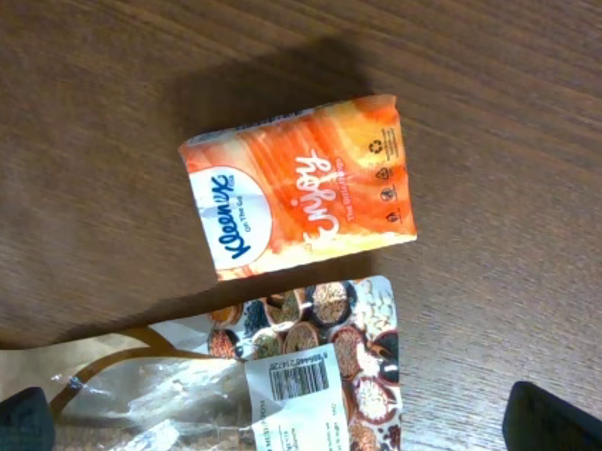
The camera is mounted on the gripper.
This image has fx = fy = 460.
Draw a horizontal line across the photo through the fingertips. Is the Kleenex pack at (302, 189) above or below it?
The Kleenex pack at (302, 189) appears above the fingertips in the photo.
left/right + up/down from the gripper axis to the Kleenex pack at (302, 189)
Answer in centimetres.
Shift 0.8 centimetres right and 2.0 centimetres up.
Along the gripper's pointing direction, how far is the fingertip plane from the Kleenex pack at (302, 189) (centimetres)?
Around 8.0 centimetres forward.
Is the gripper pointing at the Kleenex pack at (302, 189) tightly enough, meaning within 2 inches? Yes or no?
Yes.
